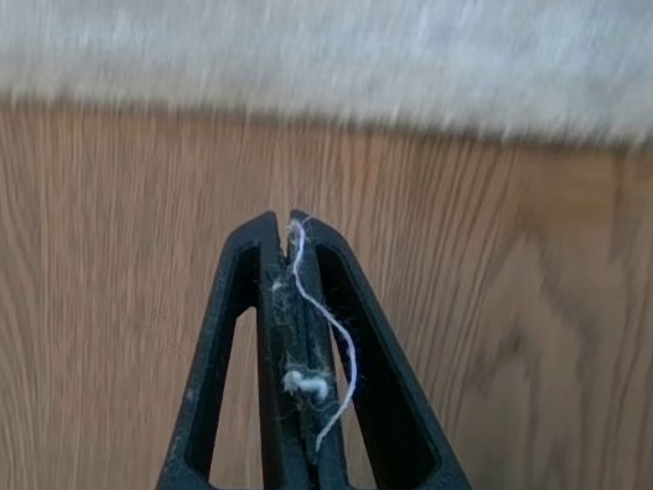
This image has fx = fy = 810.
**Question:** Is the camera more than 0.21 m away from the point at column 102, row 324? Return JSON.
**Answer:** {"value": true}

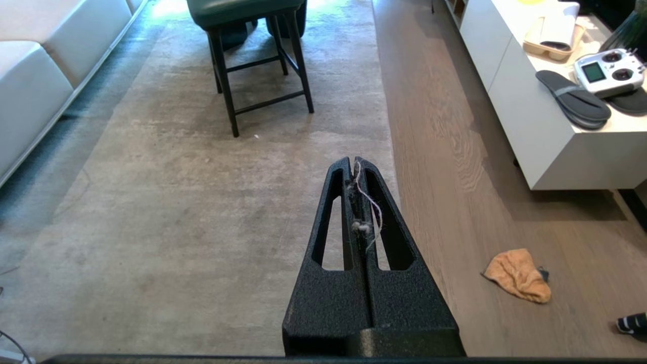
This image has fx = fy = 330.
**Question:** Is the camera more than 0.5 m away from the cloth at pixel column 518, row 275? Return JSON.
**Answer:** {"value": true}

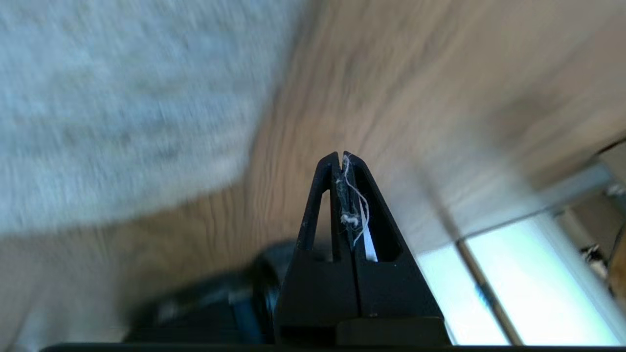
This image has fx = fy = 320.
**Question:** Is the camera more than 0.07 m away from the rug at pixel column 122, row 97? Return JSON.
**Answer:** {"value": true}

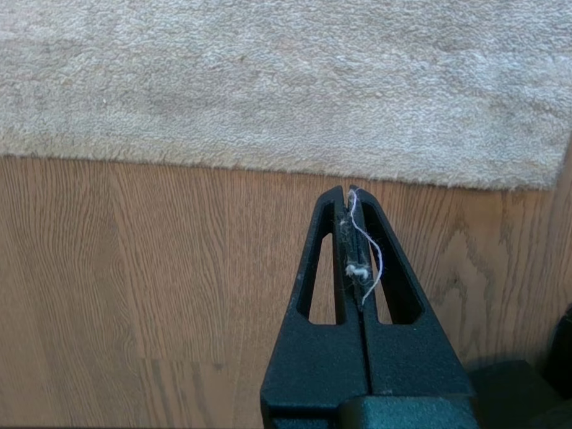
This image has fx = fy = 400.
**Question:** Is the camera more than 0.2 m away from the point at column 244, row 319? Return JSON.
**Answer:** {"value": true}

